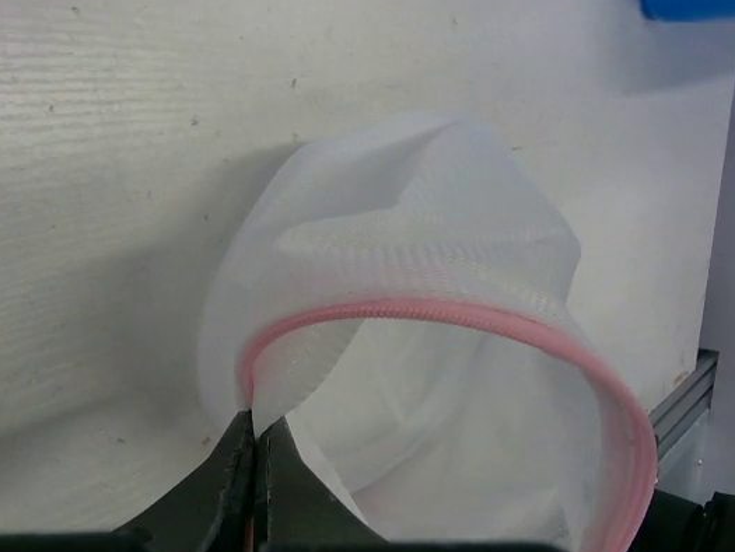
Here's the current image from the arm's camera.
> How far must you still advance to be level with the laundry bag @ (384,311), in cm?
Around 0.9 cm forward.
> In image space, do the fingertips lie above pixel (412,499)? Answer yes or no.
Yes.
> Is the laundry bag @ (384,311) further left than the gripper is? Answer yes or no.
No
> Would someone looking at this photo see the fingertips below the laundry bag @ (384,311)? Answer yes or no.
Yes.
